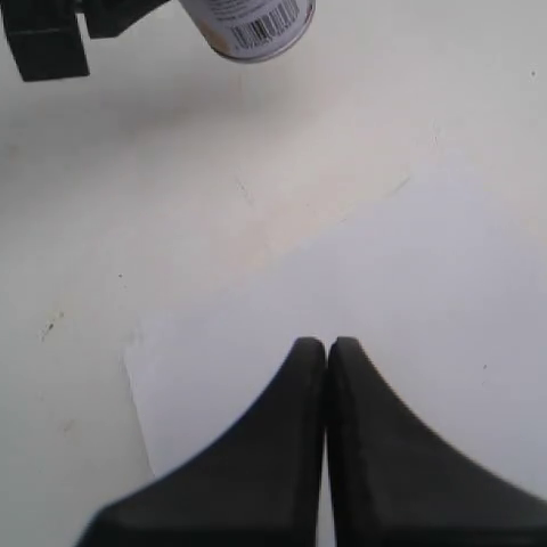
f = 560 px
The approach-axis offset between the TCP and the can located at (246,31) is 7.4 inches.
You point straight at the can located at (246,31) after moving 1.3 inches to the left and 3.0 inches up.
